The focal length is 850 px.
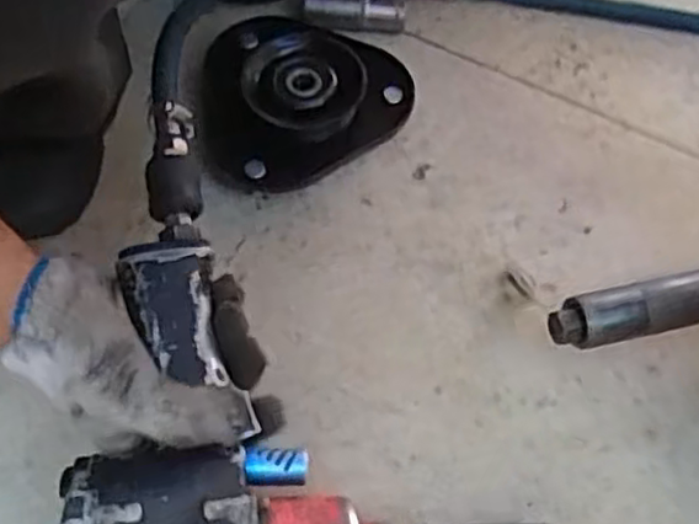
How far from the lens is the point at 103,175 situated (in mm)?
584

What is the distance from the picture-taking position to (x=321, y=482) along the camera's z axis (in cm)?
48.9

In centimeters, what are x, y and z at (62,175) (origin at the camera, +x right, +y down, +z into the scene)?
(-19.6, -5.9, 57.2)

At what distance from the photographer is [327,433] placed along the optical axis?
1.653 feet

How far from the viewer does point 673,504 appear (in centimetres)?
49.6

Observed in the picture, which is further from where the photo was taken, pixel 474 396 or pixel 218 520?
pixel 474 396

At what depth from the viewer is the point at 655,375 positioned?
1.741 ft

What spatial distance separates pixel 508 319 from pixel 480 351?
33 millimetres

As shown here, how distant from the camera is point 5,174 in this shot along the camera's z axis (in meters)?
0.55

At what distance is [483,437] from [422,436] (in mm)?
36

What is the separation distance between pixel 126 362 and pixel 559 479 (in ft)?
0.84

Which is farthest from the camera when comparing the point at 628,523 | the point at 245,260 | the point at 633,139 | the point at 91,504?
the point at 633,139

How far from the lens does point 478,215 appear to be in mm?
588

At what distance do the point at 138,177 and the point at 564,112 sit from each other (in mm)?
310

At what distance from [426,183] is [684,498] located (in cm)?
25.6

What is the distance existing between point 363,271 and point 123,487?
0.22m

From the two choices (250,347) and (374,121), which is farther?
(374,121)

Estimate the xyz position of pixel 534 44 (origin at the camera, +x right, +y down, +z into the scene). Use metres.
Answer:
(0.142, -0.167, 0.664)

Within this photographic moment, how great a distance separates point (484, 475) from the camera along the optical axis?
0.50 metres

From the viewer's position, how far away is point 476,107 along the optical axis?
24.81 inches

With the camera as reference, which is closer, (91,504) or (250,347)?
(91,504)

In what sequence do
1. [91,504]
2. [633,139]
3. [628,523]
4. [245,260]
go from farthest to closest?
[633,139] > [245,260] > [628,523] > [91,504]

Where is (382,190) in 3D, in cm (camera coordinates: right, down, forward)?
(2.2, -5.0, 59.3)
